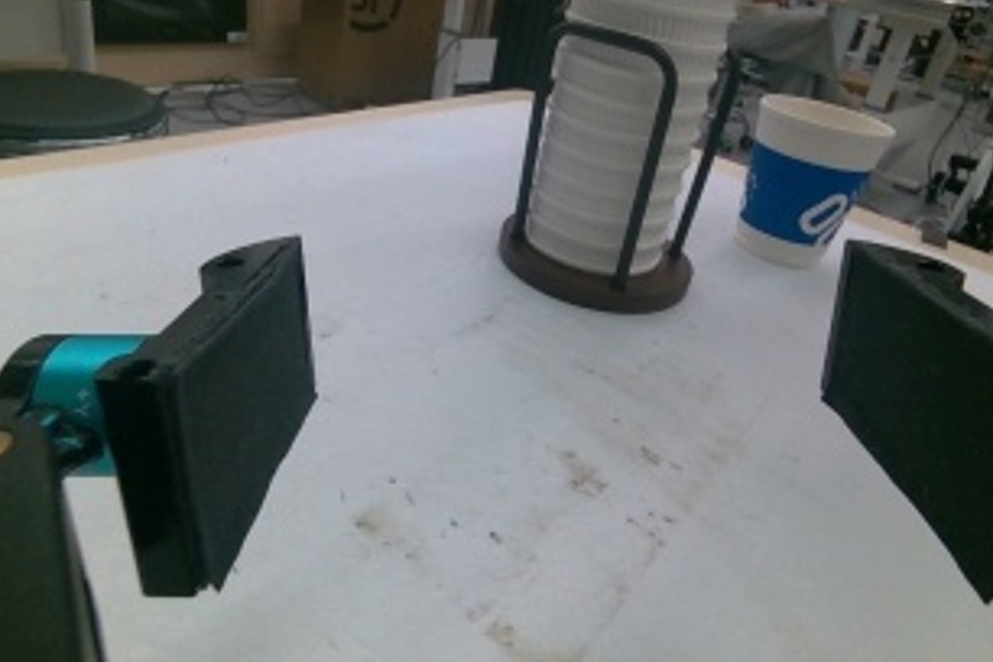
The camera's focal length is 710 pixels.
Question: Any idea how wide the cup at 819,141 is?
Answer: Approx. 6.5 cm.

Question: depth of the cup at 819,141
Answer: Approx. 40.6 cm.

